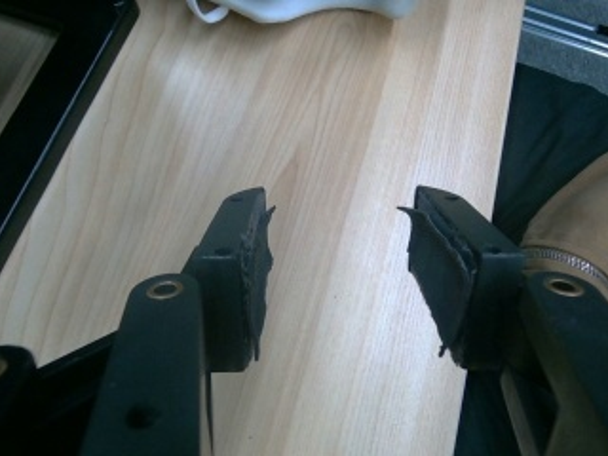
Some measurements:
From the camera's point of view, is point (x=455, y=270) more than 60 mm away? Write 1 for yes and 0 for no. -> 1
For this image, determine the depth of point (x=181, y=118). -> 245 mm
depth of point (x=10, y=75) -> 245 mm
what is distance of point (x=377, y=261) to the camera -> 229 mm
